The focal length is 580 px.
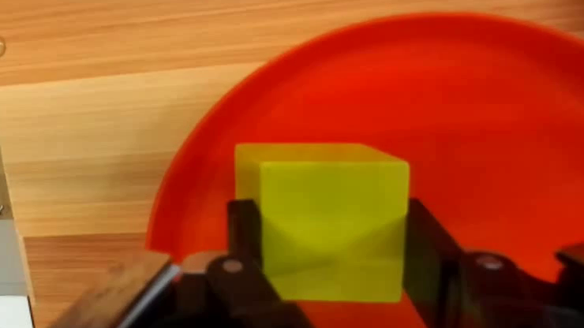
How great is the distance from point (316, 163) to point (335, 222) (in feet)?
0.057

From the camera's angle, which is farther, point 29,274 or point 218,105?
point 29,274

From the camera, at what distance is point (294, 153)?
0.178 m

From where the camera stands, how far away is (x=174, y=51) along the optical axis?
202 mm

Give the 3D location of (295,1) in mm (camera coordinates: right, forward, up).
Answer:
(1, 195, 54)

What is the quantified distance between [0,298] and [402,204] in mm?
173

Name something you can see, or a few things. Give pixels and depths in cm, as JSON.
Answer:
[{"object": "yellow block", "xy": [335, 225], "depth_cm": 16.2}, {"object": "orange plate", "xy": [557, 134], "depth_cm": 19.6}]

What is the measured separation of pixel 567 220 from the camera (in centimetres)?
20.3

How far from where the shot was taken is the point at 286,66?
0.186 metres

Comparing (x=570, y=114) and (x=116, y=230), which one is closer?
(x=570, y=114)

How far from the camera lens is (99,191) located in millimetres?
217

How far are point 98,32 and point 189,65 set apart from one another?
3.5cm

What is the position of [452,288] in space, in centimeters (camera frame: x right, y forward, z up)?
(3.6, 13.6, -2.9)

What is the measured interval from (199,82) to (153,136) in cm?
2.7

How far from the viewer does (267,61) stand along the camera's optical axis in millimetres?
181

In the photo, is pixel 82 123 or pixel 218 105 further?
pixel 82 123

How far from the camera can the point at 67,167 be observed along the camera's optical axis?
216mm

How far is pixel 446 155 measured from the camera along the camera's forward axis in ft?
0.662
